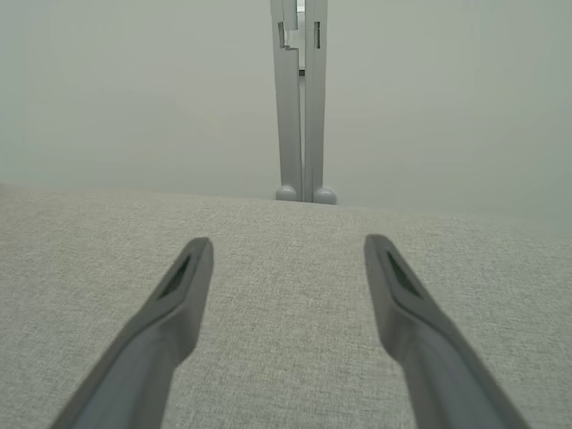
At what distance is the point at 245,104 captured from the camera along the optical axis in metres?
0.630

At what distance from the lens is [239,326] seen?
8.67 inches

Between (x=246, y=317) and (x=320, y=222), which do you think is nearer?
(x=246, y=317)

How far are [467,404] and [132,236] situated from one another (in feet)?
0.970

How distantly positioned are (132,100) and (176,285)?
0.672 meters

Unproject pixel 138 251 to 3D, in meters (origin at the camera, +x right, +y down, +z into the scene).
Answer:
(-0.114, 0.029, 0.292)

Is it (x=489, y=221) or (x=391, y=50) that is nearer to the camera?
(x=489, y=221)

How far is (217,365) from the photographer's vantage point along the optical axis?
198 millimetres

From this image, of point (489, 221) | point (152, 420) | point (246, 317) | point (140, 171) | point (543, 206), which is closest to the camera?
point (152, 420)

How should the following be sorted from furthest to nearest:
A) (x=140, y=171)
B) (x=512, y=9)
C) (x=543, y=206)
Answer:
(x=140, y=171) → (x=543, y=206) → (x=512, y=9)

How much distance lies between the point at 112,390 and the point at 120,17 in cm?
68.5

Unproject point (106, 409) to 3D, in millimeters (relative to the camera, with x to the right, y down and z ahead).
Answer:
(-29, 31, 59)

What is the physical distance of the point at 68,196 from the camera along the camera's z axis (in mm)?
391

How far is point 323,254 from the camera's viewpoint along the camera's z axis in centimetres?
28.4

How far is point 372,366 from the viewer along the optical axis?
0.195 meters

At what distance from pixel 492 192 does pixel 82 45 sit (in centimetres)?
72.4

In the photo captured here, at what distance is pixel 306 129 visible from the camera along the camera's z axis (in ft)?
2.061

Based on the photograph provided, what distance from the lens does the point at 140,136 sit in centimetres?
70.6

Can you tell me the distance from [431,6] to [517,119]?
0.658 feet

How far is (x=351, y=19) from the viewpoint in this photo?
534 mm

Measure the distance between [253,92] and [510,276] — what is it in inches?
18.74

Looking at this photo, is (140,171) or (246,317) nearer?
(246,317)

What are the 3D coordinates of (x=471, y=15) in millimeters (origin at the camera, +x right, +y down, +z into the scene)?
(241, -259, 498)
